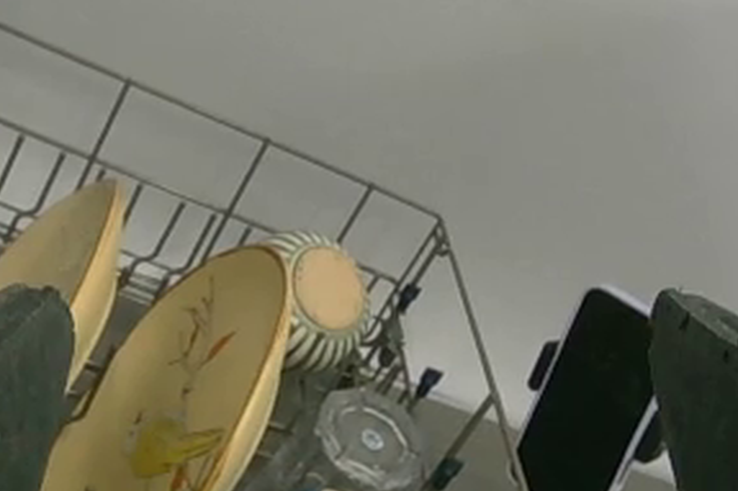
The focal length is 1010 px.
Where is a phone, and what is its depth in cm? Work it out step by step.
Position in the image: (592, 415)
Edge pixels: (539, 382), (644, 431)
Size in the image = √((644 − 539)² + (431 − 382)²) = 116 px
True size ≈ 7.4 cm
Distance = focal length × true size / size in the image = 1010 × 7.4 / 116 = 64.4 cm
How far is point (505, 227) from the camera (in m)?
0.850
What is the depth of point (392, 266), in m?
0.849
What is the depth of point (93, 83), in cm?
74.2
